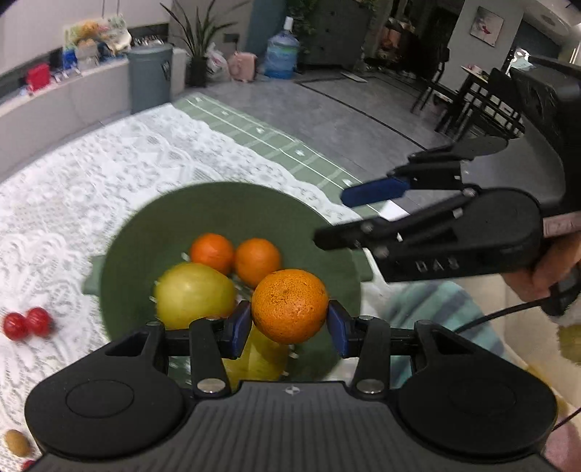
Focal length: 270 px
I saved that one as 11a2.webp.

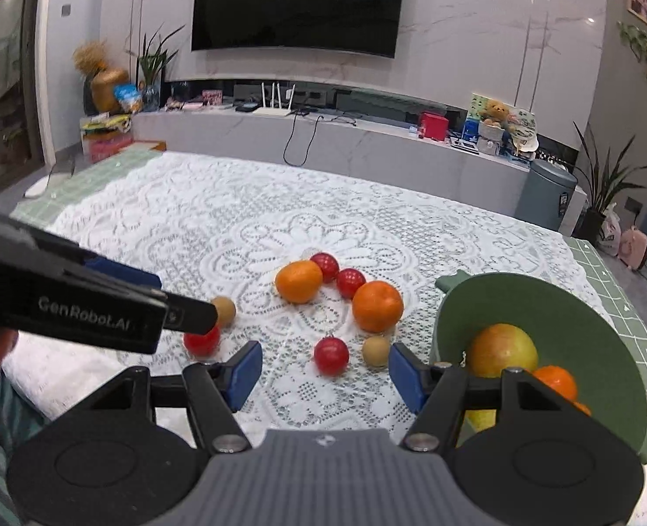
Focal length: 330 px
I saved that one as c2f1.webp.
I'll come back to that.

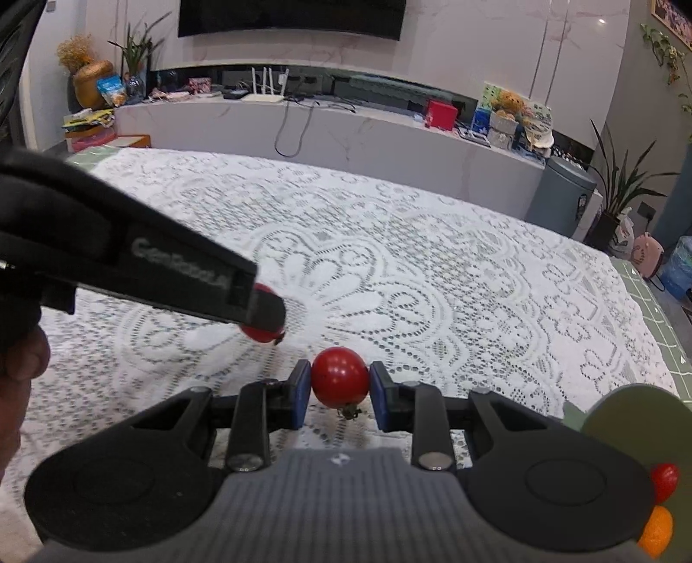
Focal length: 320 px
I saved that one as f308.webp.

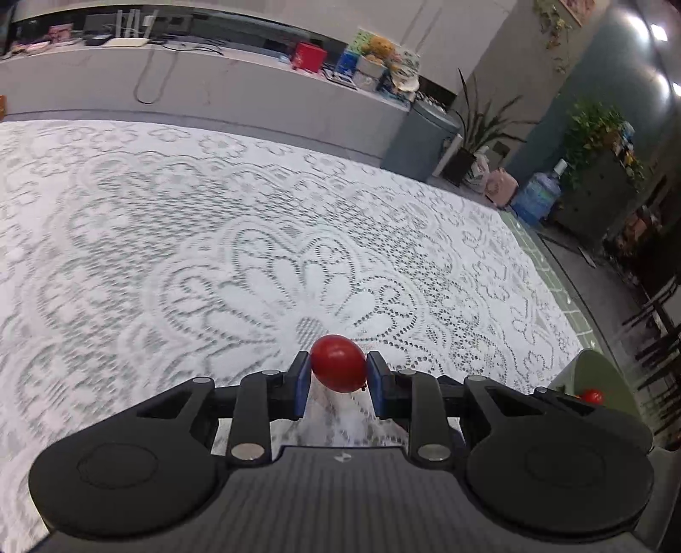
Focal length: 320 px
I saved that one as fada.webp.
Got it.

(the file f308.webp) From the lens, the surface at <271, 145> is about one hundred forty-three centimetres away.
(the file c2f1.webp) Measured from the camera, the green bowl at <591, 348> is twenty-two centimetres away.
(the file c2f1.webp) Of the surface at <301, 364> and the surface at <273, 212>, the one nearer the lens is the surface at <301, 364>.
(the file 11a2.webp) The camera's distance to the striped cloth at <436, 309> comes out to twenty-five centimetres.
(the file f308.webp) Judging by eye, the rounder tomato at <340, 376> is fourteen centimetres from the camera.
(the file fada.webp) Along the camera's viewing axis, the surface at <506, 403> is eight centimetres out.
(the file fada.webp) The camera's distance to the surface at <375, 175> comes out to forty-five centimetres.
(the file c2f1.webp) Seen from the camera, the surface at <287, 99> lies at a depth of one hundred seventy centimetres.
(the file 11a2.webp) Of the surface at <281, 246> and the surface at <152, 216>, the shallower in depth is the surface at <152, 216>.
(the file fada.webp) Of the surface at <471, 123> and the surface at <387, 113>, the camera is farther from the surface at <471, 123>.
